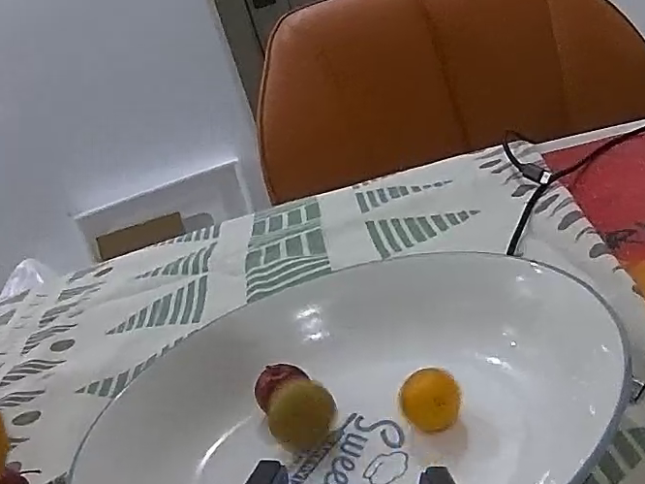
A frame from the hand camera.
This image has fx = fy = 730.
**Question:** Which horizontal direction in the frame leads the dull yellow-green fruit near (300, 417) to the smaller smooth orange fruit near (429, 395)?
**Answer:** Right

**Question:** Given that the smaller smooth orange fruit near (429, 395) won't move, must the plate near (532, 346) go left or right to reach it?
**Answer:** Left

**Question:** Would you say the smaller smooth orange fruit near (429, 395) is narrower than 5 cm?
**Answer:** Yes

